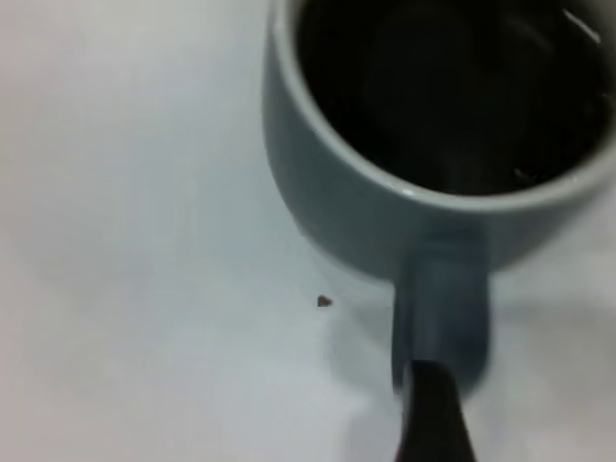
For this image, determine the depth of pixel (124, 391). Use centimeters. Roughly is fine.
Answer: ~23 centimetres
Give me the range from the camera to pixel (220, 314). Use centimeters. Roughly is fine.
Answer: ~24 centimetres
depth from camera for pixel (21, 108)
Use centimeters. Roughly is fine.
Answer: ~26 centimetres
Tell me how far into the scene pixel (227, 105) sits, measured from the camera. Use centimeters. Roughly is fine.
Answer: ~26 centimetres
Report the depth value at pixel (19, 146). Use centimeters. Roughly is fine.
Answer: ~25 centimetres
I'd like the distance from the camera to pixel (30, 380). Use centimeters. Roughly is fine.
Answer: ~23 centimetres
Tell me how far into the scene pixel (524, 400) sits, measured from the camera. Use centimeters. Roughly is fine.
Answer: ~23 centimetres
